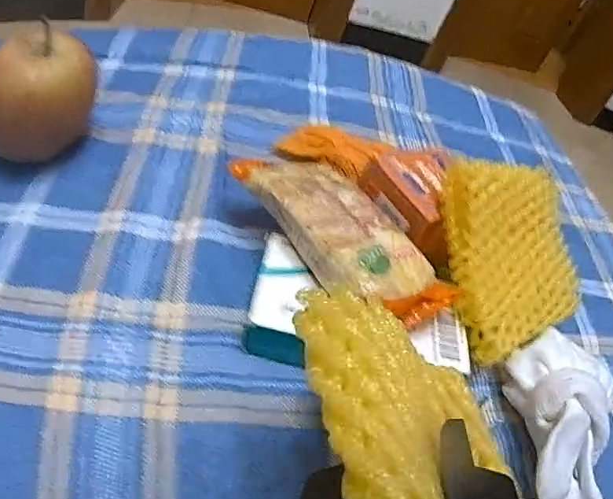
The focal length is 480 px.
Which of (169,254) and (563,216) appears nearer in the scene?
(169,254)

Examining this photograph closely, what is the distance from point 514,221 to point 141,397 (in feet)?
0.56

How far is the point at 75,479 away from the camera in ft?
0.44

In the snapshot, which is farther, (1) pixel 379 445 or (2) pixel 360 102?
(2) pixel 360 102

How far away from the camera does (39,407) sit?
5.82 inches

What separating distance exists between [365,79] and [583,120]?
2220 mm

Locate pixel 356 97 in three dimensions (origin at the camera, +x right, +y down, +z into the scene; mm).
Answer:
(32, -110, 339)

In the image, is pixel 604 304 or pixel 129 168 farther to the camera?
pixel 604 304

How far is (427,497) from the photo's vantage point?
0.08 metres

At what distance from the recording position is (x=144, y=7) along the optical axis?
1.69 metres

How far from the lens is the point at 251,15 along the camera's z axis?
5.918 feet

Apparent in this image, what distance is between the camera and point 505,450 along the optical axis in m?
0.17

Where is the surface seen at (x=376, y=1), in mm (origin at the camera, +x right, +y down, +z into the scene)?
(211, -926, 1627)

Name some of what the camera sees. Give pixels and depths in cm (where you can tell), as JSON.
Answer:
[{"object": "orange carton", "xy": [414, 189], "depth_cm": 20.7}, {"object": "blue plaid tablecloth", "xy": [29, 338], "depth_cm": 16.4}, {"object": "brown apple", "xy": [37, 94], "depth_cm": 19.5}, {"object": "white cloth", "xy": [567, 409], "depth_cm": 14.4}, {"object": "snack packet", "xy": [343, 228], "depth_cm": 18.3}, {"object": "yellow foam fruit net", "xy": [375, 401]}]

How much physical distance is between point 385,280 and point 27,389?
138 millimetres

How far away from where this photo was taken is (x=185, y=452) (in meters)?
0.15

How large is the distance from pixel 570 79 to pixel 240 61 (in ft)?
7.90

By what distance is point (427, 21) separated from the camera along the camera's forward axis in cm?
169.4
